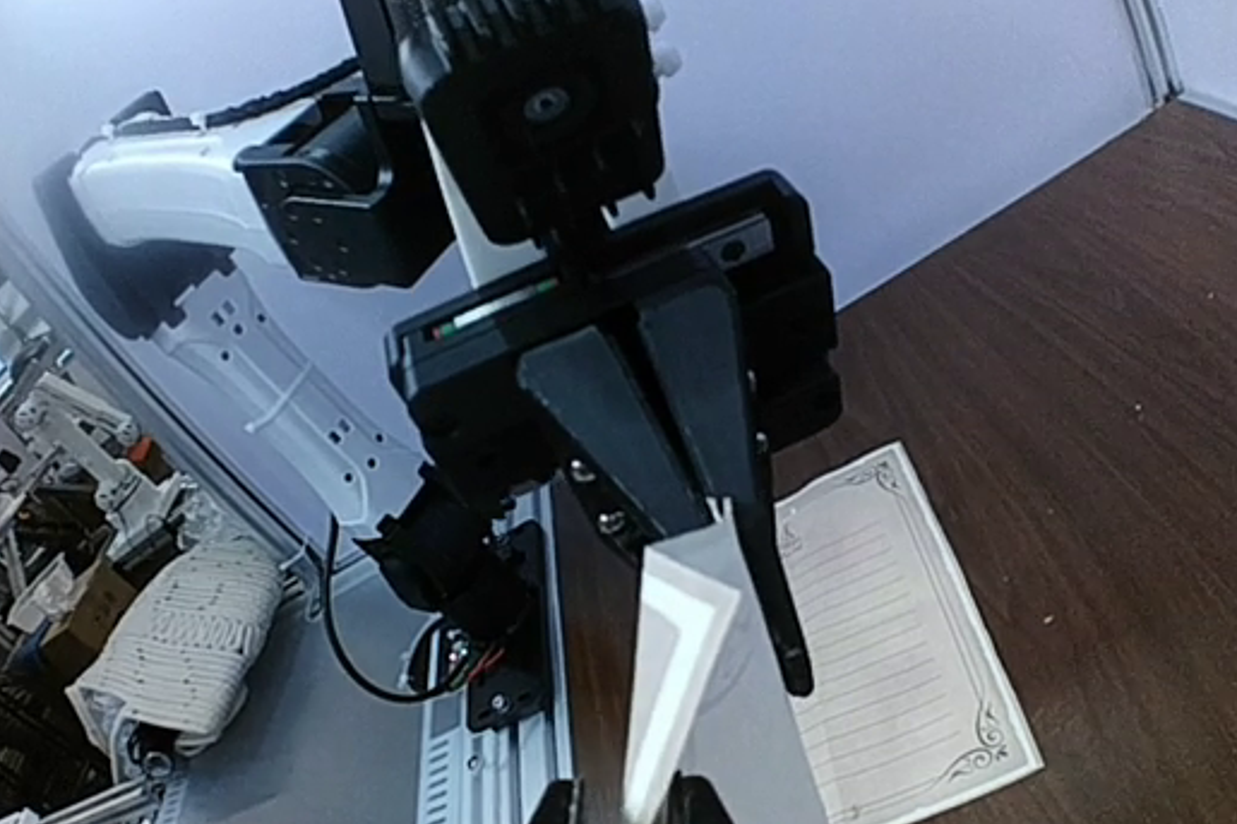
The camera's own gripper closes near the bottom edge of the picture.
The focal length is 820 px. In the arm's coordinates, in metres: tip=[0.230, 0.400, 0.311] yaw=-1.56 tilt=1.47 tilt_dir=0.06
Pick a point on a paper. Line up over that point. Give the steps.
Paper: pixel (916, 731)
Where the gripper would land: below the image
Gap right in the image ≈ 0.004 m
Gap up in the image ≈ 0.176 m
Image right, in the arm's axes = (cos(yaw), sin(yaw)) = (cos(-1.56), sin(-1.56)) = (0.011, -1.000)
Image up, in the arm's axes = (-sin(yaw), cos(yaw)) = (1.000, 0.011)
Move = gap right × image right + gap up × image up = 0.004 × (0.011, -1.000) + 0.176 × (1.000, 0.011) = (0.176, -0.002) m
Goal = tip + move = (0.230, 0.400) + (0.176, -0.002) = (0.406, 0.398) m
Length of the move = √(0.176² + (-0.002)²) = 0.176 m
Lined up before the move (within 0.02 m)? 0.176 ≥ 0.02, so no
